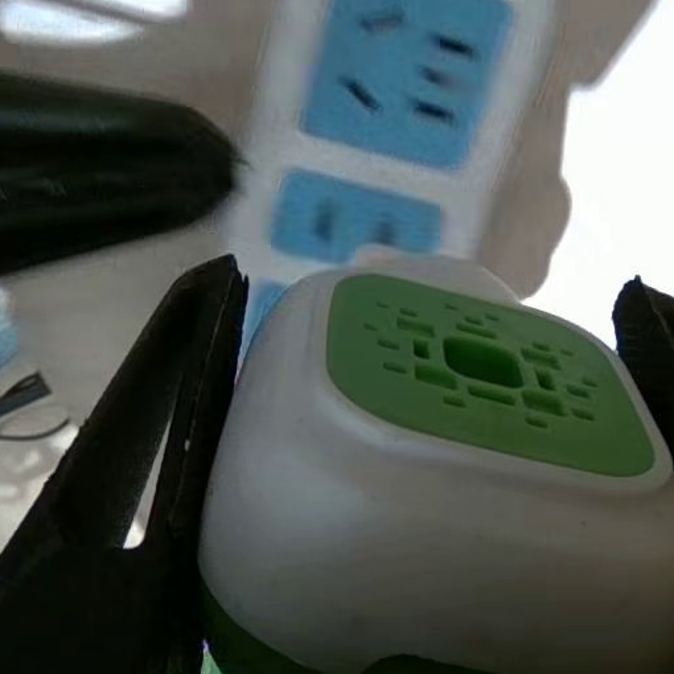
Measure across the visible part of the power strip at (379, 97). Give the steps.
Physical span ≈ 5.8 cm
Opposite edges: (260, 72), (516, 127)
Apparent span = √((516 - 260)² + (127 - 72)²) = 262 px
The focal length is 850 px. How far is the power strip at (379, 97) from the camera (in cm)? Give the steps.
Distance from the camera = focal length × physical span / apparent span = 850 × 5.8 / 262 = 18.8 cm
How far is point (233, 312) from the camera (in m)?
0.112
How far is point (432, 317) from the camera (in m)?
0.094
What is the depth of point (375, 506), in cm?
7.2
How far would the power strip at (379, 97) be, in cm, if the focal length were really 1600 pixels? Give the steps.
Distance from the camera = focal length × physical span / apparent span = 1600 × 5.8 / 262 = 35.4 cm
